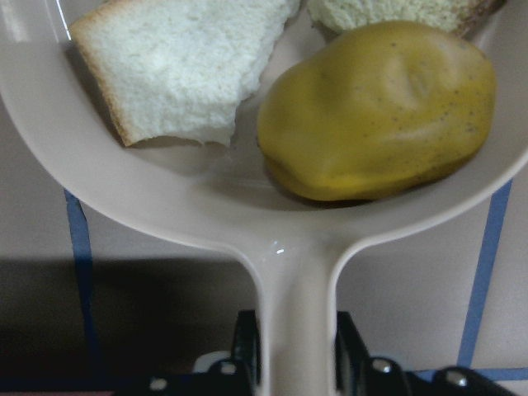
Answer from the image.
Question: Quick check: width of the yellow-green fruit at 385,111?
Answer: 6.5 centimetres

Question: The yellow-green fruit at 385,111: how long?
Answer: 9.6 centimetres

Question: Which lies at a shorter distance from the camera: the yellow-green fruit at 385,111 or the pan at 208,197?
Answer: the yellow-green fruit

